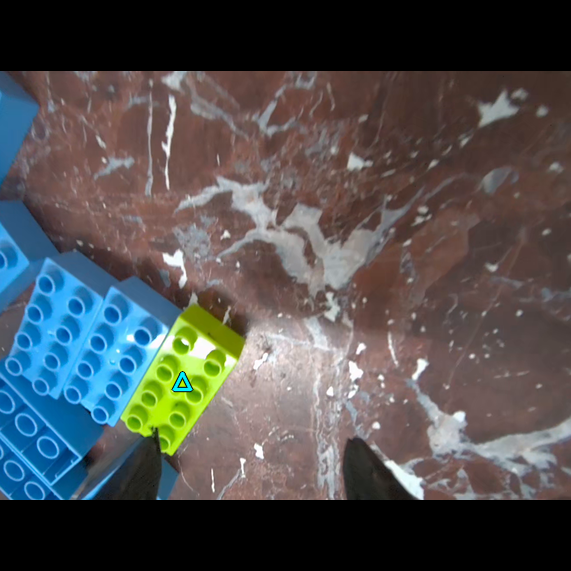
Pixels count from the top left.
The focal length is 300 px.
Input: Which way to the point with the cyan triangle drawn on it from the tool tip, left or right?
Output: Hmm, left.
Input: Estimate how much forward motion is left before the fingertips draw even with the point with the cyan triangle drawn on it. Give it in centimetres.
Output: Roughly 4.3 cm.
